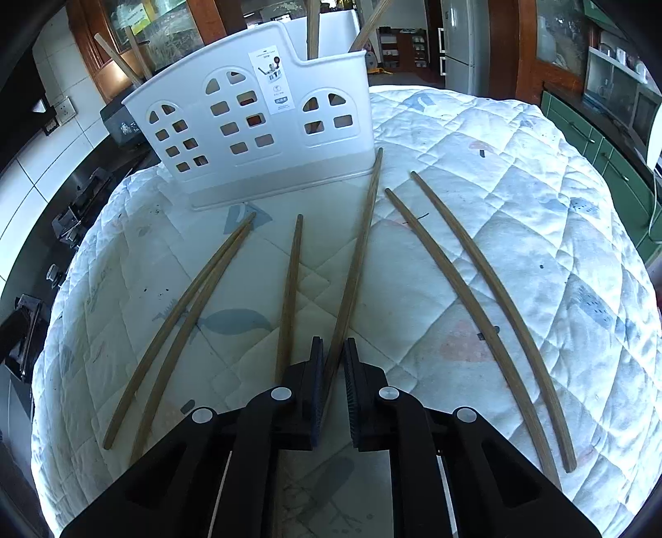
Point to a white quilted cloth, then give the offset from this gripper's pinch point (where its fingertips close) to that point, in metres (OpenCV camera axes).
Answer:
(517,174), offset (0.176, -0.138, 0.046)

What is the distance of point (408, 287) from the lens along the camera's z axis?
0.142m

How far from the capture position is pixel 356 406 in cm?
7.6

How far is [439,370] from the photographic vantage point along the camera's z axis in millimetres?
114

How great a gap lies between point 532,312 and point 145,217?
40.0cm

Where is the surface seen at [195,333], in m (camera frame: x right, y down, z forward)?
(-0.091, 0.035, 0.153)

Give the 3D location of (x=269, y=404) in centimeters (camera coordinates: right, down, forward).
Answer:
(-1.9, 3.8, 7.1)

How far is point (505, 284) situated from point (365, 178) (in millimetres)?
139

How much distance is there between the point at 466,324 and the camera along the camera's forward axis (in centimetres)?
12.3

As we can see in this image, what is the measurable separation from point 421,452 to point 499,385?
3.17 inches

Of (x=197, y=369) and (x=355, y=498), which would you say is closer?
(x=355, y=498)

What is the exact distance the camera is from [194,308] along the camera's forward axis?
0.164 meters

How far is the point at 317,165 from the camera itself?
0.194 meters

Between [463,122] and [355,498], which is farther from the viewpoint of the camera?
[463,122]

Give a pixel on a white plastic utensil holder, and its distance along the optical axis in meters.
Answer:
(257, 137), 0.167 meters

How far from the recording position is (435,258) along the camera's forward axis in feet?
0.486

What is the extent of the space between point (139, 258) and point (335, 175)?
218 millimetres

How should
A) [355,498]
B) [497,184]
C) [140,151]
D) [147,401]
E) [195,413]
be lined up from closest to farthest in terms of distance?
[195,413] → [355,498] → [147,401] → [497,184] → [140,151]

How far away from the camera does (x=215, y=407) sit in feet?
0.408
